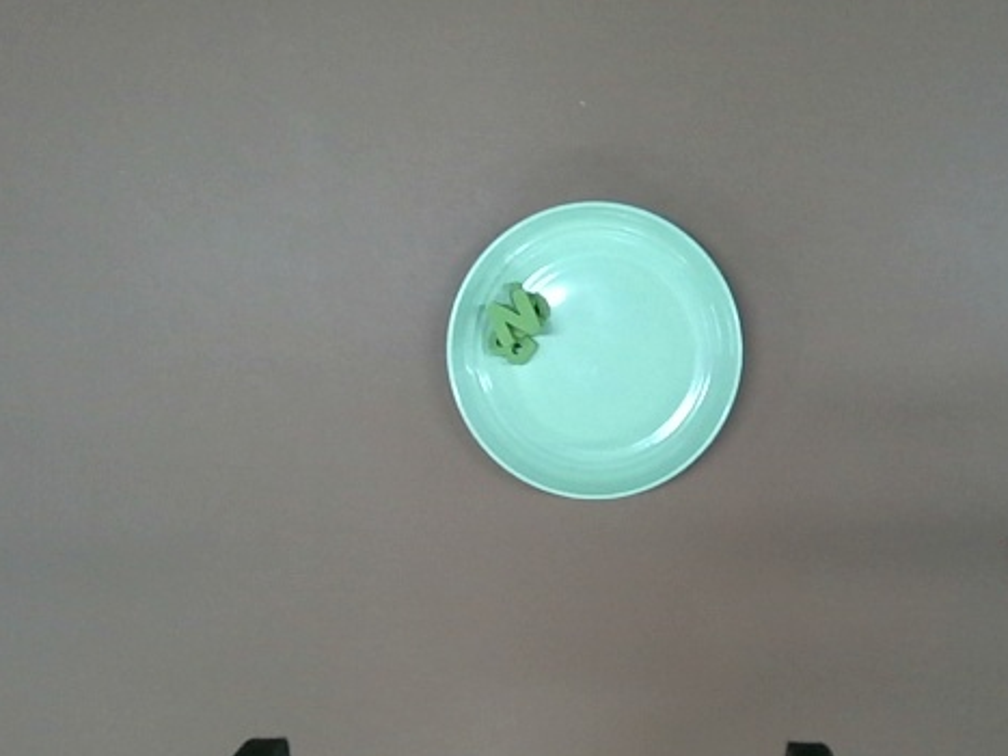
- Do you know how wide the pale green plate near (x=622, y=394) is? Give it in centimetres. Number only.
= 19.9
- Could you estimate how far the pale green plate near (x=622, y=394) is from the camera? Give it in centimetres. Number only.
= 59.1
